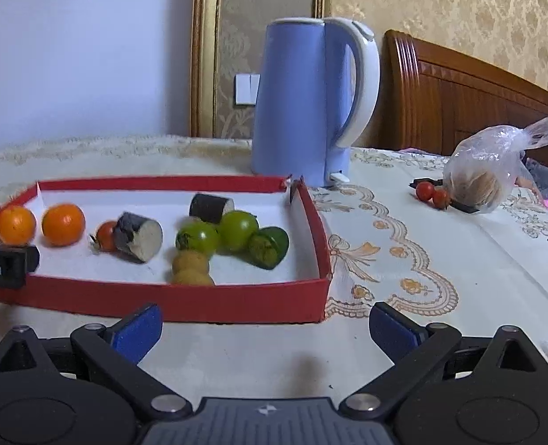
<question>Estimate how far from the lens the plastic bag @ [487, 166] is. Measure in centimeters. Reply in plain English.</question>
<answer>It's roughly 36.0 centimetres from the lens.</answer>
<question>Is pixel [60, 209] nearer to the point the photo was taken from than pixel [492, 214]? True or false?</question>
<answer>true</answer>
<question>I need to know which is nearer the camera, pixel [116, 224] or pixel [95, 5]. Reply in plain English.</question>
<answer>Pixel [116, 224], by the look of it.</answer>
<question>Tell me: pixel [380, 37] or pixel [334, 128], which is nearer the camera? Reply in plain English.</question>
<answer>Pixel [334, 128] is the nearer one.</answer>
